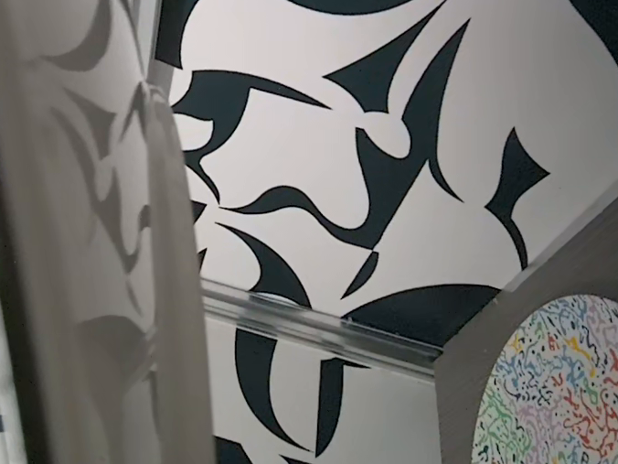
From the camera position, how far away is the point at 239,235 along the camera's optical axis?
27.74 inches

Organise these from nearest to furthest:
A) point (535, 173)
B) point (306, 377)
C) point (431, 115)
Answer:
point (431, 115), point (535, 173), point (306, 377)

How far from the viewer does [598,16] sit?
0.475m

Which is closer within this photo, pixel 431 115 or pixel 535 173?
pixel 431 115

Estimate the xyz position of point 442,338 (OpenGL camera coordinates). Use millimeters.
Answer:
(149, -116, -820)

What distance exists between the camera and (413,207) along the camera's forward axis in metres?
0.645

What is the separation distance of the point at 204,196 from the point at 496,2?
33.3cm

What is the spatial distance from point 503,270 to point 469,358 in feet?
0.302

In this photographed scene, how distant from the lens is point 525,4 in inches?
18.48

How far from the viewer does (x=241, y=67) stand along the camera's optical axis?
52.3 cm

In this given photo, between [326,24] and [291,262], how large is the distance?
1.026ft

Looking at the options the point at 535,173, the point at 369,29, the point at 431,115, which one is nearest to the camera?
the point at 369,29

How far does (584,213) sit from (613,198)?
0.113 feet

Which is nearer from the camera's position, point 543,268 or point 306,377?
point 543,268

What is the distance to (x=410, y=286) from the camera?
0.748m

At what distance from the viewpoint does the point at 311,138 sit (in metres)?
0.582

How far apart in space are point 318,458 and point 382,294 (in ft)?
0.615

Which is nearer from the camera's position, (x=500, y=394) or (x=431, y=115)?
(x=431, y=115)

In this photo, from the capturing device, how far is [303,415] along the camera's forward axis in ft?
2.510

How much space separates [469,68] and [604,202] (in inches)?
6.98

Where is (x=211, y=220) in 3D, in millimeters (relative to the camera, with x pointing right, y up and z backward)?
(-114, 13, -688)

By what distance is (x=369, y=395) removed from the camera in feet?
2.643

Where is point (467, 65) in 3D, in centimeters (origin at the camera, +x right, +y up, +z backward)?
(11.9, 12.5, -51.2)
